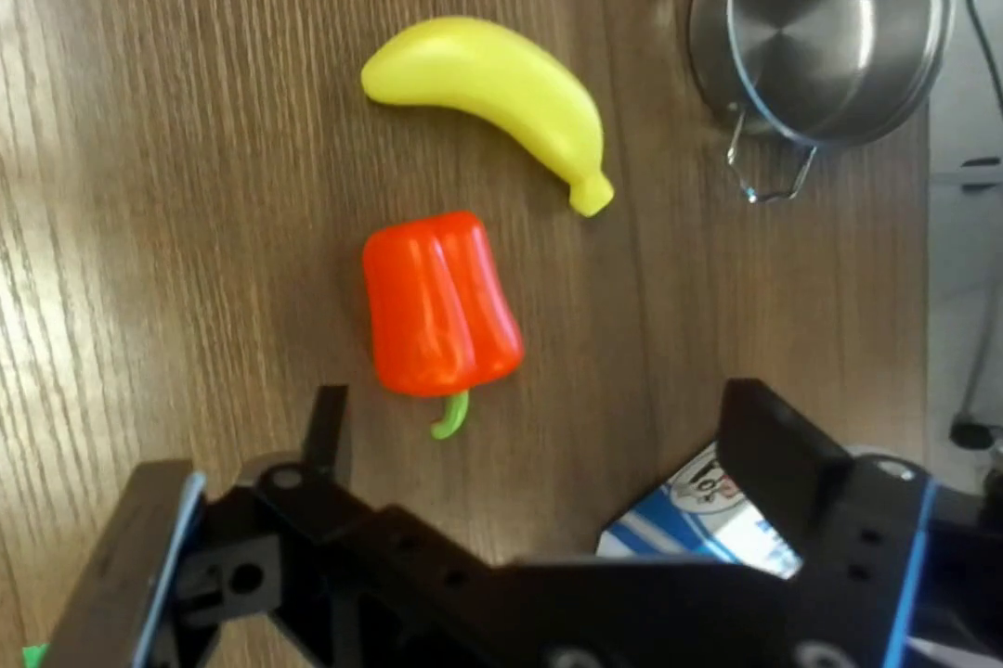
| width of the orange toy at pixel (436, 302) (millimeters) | 47 |
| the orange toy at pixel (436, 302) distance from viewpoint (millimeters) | 220 |
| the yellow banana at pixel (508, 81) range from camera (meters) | 0.22 |
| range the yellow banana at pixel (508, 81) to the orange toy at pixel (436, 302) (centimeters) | 7 |
